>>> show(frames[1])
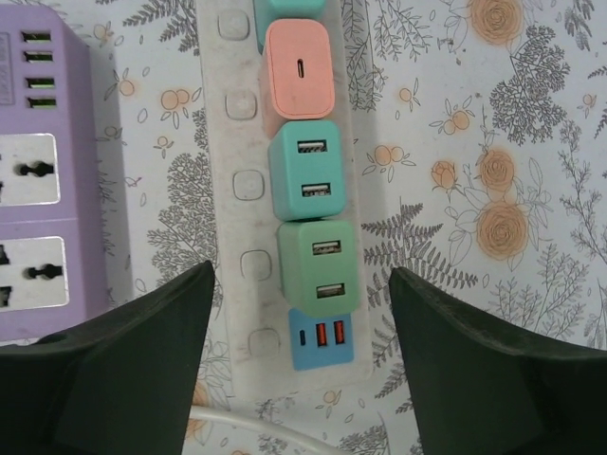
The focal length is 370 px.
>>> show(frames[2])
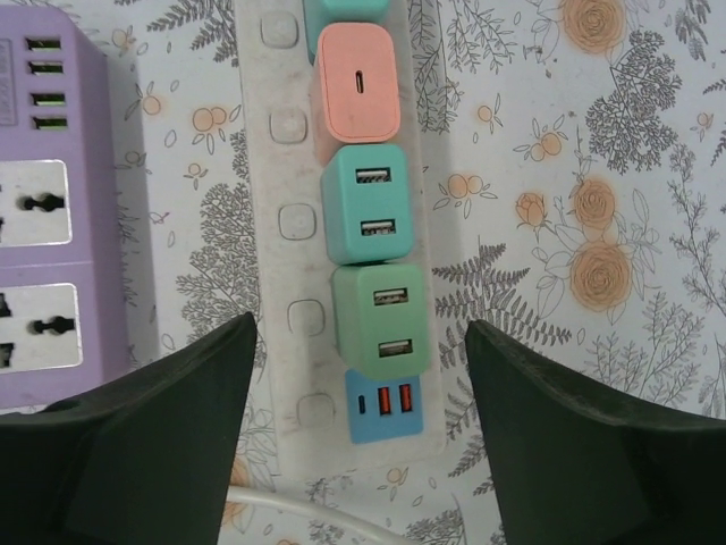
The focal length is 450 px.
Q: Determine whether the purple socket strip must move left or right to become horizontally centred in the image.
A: right
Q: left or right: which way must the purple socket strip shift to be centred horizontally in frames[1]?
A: right
